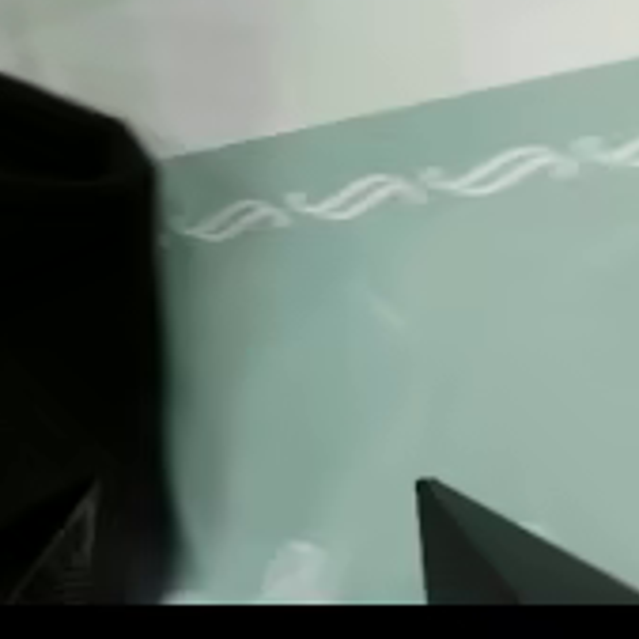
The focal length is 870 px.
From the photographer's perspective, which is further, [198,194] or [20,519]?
[198,194]

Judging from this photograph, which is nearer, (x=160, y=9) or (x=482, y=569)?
(x=482, y=569)

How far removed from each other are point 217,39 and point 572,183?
0.095m

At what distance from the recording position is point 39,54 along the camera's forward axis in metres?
0.234

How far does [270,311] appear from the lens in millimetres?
241

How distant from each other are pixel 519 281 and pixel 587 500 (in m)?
0.060

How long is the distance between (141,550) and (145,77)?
0.144 m

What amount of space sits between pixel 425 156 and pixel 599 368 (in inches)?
2.65

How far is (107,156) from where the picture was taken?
0.237 m

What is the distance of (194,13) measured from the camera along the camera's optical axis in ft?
0.723

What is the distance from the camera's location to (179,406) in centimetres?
25.8

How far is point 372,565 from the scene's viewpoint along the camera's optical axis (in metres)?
0.256

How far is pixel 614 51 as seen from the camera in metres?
0.200

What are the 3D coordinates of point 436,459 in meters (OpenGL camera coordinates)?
(0.032, -0.038, -0.239)

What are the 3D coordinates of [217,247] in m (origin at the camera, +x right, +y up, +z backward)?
(-0.028, 0.020, -0.239)

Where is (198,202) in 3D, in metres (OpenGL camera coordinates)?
(-0.033, 0.032, -0.237)

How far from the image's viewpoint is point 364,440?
0.244 metres

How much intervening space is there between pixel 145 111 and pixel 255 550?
0.135m

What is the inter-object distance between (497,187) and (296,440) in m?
0.091

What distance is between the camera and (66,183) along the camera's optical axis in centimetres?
24.0

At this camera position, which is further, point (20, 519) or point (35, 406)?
point (35, 406)
